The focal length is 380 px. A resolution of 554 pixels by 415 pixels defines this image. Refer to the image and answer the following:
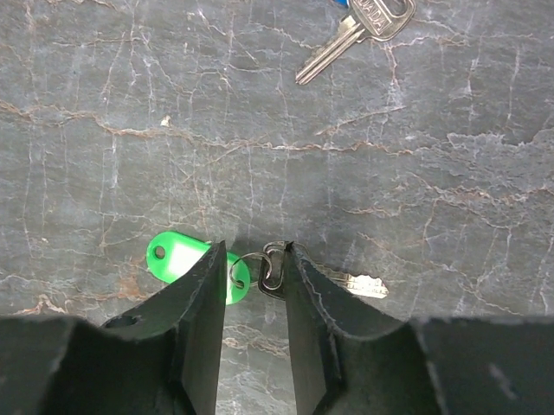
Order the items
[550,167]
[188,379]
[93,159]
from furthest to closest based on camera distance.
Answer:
1. [93,159]
2. [550,167]
3. [188,379]

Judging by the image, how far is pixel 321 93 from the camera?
15.4 cm

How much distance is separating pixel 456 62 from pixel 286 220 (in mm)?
91

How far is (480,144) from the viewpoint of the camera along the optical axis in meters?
0.148

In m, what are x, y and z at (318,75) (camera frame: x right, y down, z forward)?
(0.017, -0.054, 0.154)

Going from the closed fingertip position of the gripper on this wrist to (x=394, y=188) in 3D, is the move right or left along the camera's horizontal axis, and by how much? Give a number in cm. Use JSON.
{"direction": "right", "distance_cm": 5.6}

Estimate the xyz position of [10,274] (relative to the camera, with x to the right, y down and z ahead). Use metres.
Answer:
(-0.130, 0.033, 0.175)

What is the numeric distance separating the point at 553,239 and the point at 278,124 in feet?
0.378

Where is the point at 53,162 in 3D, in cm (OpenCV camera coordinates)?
(-10.5, -2.1, 17.0)

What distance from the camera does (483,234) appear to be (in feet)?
0.490

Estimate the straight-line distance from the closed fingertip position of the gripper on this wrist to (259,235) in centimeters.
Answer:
1.2

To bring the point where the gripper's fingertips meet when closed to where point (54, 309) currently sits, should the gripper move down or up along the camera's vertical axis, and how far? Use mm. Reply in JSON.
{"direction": "down", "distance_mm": 32}

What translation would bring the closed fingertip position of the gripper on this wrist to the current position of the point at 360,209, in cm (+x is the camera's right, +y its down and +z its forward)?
(4.3, -1.6, 0.5)

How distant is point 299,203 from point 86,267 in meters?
0.103

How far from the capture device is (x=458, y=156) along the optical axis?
149 mm

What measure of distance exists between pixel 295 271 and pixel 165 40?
0.386 ft

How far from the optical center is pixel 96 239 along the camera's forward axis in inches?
6.64

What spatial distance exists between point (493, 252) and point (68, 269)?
0.605 ft

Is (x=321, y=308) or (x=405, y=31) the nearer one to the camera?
(x=321, y=308)

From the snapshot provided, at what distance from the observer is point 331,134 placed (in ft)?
0.507

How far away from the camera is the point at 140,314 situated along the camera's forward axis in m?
0.078

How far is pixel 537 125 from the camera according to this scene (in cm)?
14.6

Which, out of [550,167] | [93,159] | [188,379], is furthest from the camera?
[93,159]

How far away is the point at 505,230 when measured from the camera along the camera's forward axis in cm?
14.8

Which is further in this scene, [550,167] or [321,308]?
[550,167]

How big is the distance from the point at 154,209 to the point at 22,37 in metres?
0.104

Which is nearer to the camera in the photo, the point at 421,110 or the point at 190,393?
the point at 190,393
